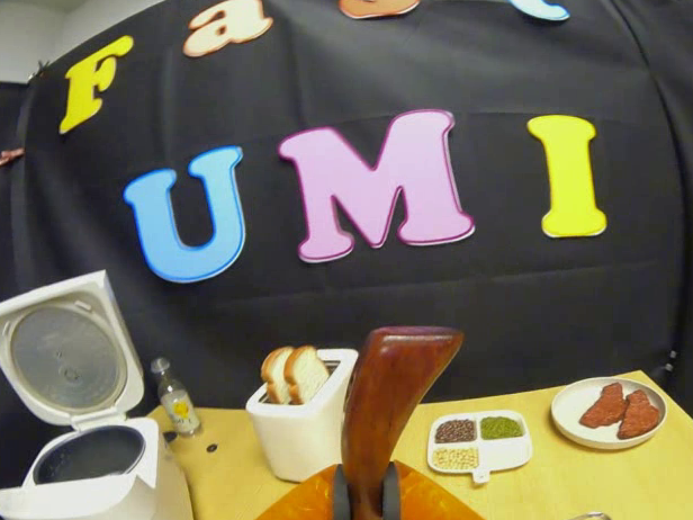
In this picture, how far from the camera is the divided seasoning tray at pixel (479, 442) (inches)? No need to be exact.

roughly 18 inches

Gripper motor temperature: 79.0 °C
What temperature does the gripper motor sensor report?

79.0 °C

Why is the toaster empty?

It isn't; it holds two bread slices.

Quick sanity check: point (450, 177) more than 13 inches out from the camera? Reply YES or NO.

YES

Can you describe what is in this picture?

A gripper reaches over a wooden table with kitchen items and food on it, in front of a black cloth with large colorful letters.

